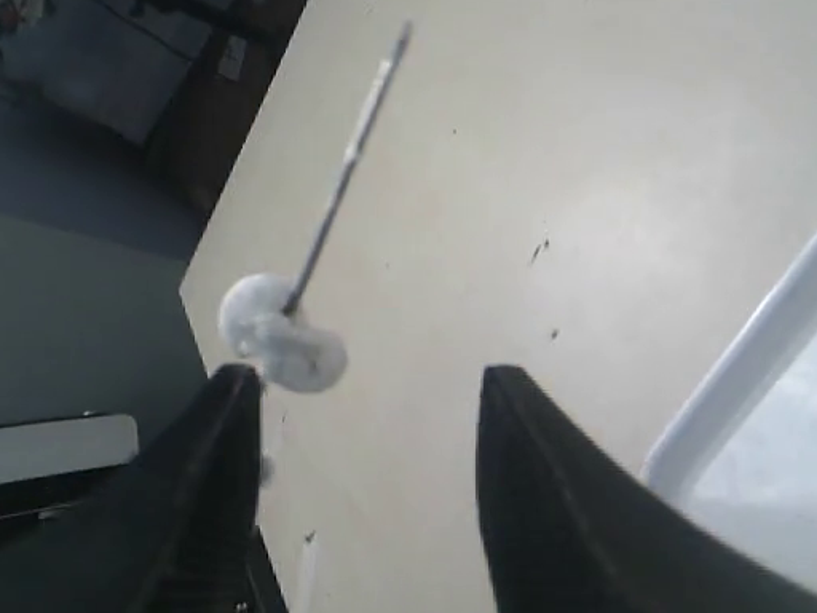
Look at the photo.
Quick sanity check: is the white tray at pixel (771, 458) closer than 10 centimetres to the end effector tips? (Y/N) -> N
